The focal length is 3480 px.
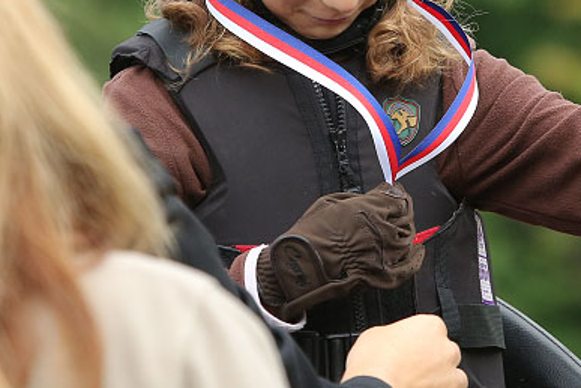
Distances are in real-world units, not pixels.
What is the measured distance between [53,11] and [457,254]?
2.22 meters

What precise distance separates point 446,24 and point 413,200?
1.66 feet

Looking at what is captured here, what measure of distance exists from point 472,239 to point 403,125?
27 centimetres

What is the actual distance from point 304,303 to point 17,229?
2.03m

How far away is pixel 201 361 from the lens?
145 inches

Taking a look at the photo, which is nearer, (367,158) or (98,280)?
(98,280)

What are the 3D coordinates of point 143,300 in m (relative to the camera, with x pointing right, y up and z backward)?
(-0.16, -0.11, -3.71)

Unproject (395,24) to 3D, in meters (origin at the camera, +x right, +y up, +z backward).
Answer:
(0.20, 0.32, -6.61)

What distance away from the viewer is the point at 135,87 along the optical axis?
255 inches

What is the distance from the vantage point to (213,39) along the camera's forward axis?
21.7ft

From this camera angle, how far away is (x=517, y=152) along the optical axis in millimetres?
6681

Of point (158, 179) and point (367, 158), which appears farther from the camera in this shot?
point (367, 158)

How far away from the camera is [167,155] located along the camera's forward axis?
20.6 ft

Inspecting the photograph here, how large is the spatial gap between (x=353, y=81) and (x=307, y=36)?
24cm

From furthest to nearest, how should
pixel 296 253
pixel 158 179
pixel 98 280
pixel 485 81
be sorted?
pixel 485 81
pixel 296 253
pixel 158 179
pixel 98 280

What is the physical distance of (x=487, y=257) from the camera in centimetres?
675

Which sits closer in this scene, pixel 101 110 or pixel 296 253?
pixel 101 110

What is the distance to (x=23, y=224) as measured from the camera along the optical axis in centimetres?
366

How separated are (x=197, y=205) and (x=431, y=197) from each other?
449 mm

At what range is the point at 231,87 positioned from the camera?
6453 millimetres

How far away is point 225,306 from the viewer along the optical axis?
3.80 metres

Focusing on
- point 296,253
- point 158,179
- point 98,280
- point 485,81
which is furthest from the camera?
point 485,81

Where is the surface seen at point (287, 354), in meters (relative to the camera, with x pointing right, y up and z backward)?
(0.00, -0.19, -4.25)
